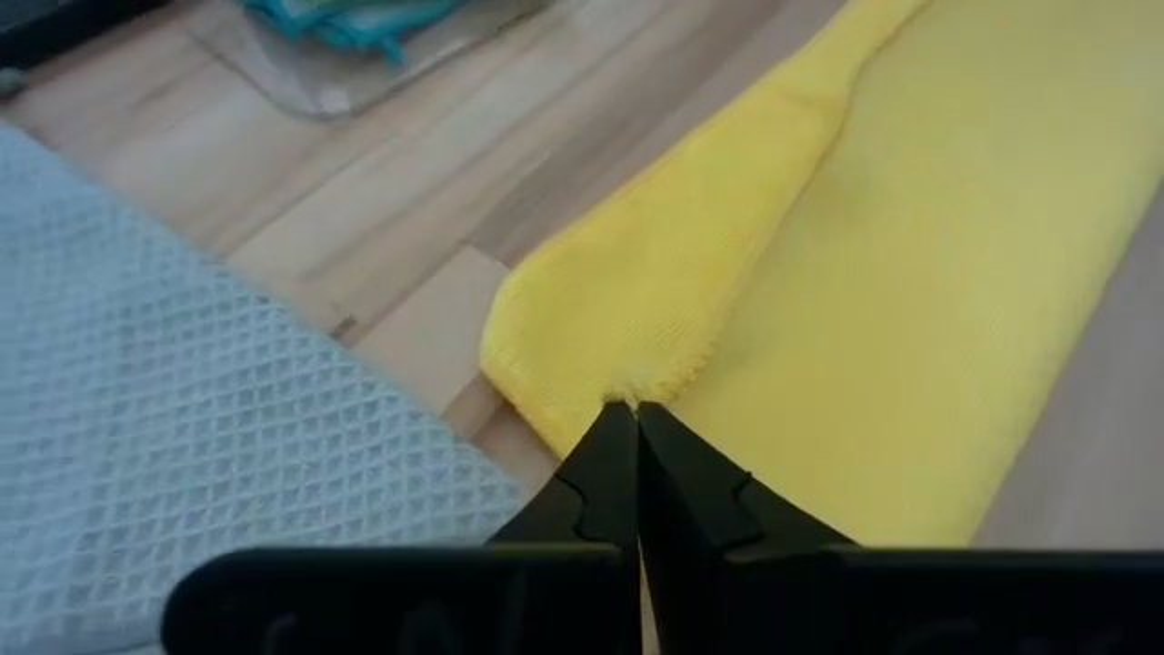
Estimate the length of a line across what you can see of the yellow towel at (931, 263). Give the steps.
Physical span ≈ 16.0 cm
Opposite edges: (688, 137), (1074, 337)
Apparent span = √((1074 − 688)² + (337 − 137)²) = 435 px
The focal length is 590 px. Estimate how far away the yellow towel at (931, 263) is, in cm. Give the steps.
Depth = focal length × physical span ÷ apparent span = 590 × 16.0 ÷ 435 = 21.7 cm
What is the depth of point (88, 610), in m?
0.156
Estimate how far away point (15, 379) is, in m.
0.192
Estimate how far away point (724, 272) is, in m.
0.209
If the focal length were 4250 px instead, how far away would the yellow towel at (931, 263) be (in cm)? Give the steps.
Depth = focal length × physical span ÷ apparent span = 4250 × 16.0 ÷ 435 = 156.3 cm
